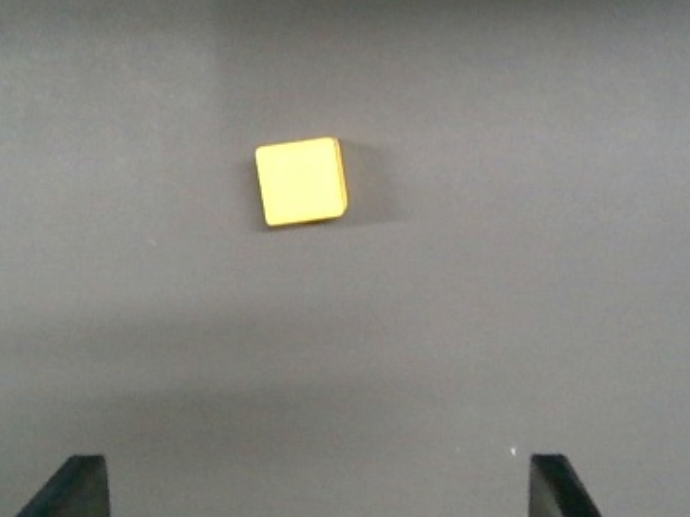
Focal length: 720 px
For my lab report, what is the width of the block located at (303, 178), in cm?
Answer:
5.4 cm
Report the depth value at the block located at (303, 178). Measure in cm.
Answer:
45.2 cm
